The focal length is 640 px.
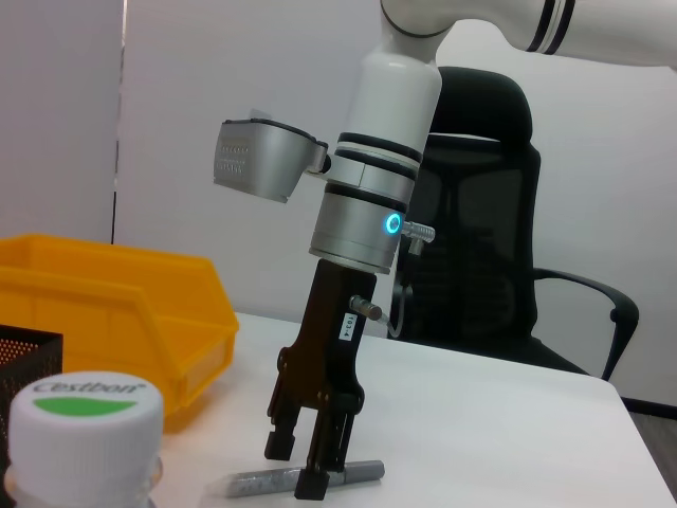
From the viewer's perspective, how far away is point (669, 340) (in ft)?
7.821

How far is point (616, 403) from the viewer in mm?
683

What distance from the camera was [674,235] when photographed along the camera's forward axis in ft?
7.554

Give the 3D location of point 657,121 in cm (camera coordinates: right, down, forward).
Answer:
(112.2, -46.7, 223.9)

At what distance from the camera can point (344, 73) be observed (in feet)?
2.675

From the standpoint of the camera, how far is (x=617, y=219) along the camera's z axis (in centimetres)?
230.3

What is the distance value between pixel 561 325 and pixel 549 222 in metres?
0.402

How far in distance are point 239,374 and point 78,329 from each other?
0.199 meters

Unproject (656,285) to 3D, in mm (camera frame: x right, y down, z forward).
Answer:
(1169, 103, 2341)

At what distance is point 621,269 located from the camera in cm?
233.8

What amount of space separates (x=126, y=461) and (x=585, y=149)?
2.363 meters

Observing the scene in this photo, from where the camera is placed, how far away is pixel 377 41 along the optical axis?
80.5 centimetres

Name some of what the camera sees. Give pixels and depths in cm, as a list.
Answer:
- office chair (476,243): 184.6 cm

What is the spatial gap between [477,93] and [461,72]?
0.251 feet

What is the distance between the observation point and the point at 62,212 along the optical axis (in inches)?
29.98

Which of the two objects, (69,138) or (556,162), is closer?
(69,138)

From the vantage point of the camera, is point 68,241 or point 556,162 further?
point 556,162
